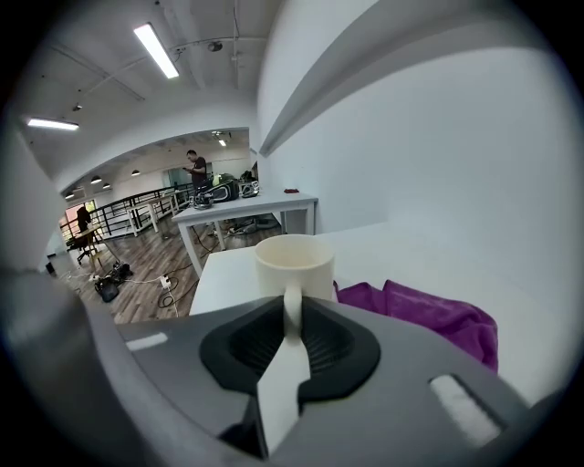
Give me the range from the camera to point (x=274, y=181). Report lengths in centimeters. Around 222.8 cm.
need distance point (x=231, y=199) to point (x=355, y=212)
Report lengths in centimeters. Around 92.7 cm.
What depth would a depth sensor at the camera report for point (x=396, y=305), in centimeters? Around 14.1 cm.
